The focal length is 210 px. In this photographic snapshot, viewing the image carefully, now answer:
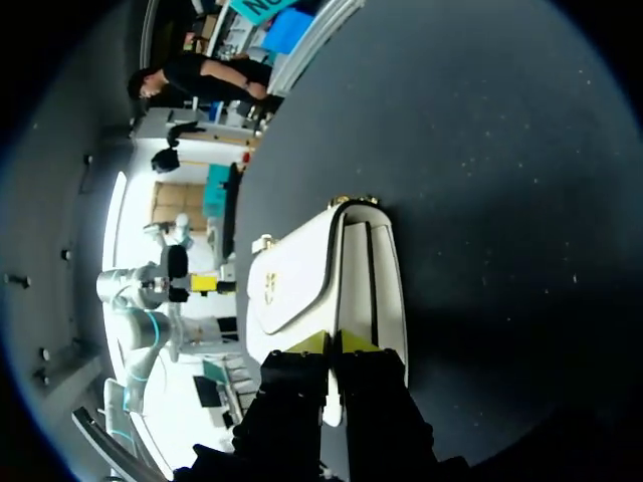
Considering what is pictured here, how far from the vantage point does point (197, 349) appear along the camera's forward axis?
55.35 inches

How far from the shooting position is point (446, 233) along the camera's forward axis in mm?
107

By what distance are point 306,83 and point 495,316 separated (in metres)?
0.418

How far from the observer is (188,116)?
2.440m

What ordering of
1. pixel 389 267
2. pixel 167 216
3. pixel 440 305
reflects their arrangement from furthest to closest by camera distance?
pixel 167 216 > pixel 389 267 > pixel 440 305

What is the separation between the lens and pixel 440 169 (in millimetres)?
109

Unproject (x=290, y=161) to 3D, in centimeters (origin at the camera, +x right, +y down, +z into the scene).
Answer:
(-6.6, -13.9, 31.1)

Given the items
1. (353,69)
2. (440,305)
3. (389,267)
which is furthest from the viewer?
(353,69)

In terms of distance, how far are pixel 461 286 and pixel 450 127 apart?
95 mm

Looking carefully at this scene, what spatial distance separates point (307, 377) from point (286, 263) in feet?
0.323

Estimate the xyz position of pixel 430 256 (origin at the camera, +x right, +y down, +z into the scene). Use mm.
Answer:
(57, 4, 115)

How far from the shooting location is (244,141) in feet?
9.864

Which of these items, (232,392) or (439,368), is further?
(232,392)

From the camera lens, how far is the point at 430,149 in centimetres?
11.4

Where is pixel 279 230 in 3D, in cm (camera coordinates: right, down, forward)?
(-8.3, -3.0, 32.5)

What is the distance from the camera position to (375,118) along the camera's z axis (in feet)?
0.514

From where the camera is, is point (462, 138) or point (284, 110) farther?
point (284, 110)

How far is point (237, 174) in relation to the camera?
52.56 inches

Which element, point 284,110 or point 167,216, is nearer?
point 284,110

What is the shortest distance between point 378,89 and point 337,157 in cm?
8.2

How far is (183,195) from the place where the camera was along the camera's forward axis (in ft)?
8.794

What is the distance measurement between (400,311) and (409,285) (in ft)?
0.057

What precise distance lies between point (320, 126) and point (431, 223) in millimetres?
199
